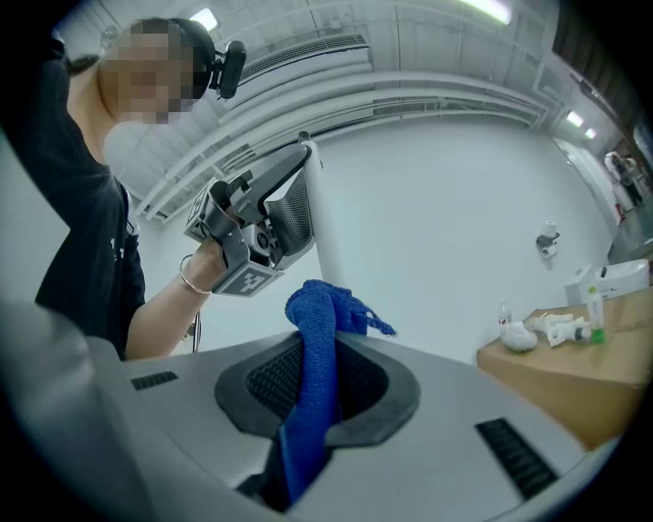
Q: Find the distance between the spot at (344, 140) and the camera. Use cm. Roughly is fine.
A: It's roughly 129 cm from the lens.
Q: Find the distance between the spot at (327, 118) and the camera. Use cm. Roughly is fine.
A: It's roughly 117 cm from the lens.
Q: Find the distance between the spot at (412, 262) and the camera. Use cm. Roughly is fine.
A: It's roughly 78 cm from the lens.
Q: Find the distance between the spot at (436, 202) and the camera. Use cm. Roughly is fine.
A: It's roughly 86 cm from the lens.
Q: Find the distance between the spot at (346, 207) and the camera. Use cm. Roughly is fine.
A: It's roughly 102 cm from the lens.
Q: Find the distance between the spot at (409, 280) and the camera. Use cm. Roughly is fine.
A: It's roughly 76 cm from the lens.
